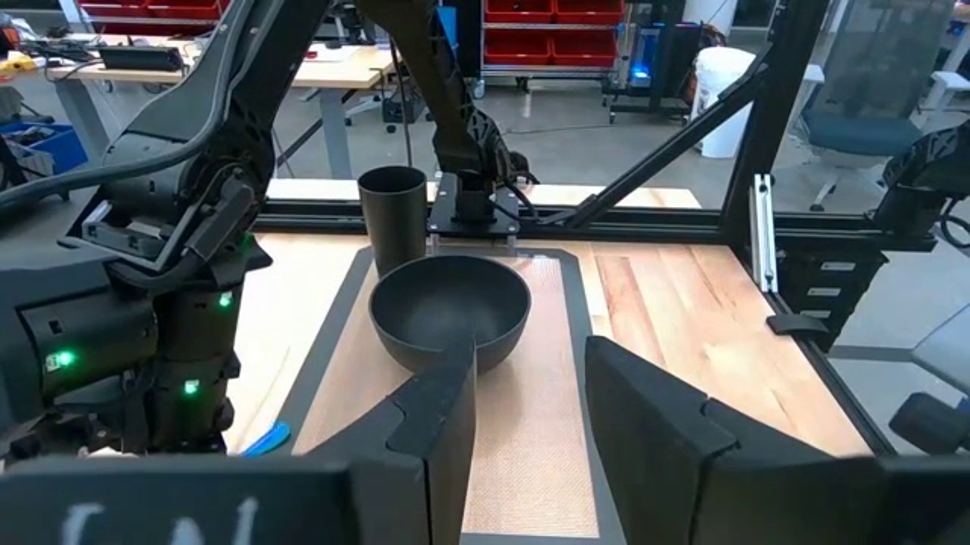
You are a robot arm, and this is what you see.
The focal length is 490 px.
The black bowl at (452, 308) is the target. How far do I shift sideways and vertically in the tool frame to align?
Left by 5.1 cm / down by 15.3 cm.
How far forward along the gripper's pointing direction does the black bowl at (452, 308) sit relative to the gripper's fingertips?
About 38.3 cm.
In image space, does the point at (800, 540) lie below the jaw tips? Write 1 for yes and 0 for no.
1.
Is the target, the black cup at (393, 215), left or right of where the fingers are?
Left.
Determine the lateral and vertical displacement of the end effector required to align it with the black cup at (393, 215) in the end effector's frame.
Left by 11.5 cm / down by 6.3 cm.
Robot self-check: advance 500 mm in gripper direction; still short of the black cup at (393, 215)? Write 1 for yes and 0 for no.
0
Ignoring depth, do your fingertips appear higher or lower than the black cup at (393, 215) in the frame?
Lower.
